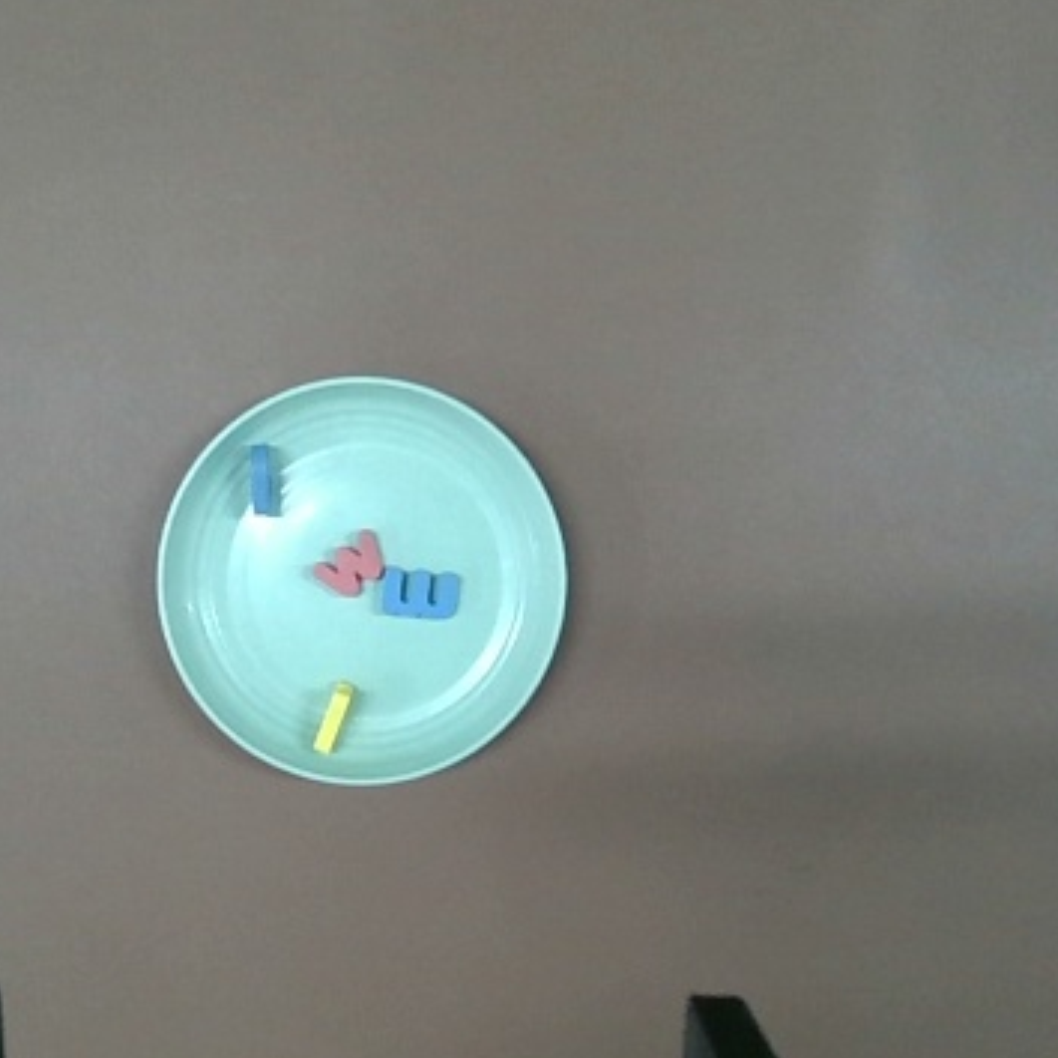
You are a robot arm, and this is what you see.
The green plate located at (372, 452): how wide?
20.0 cm or so.
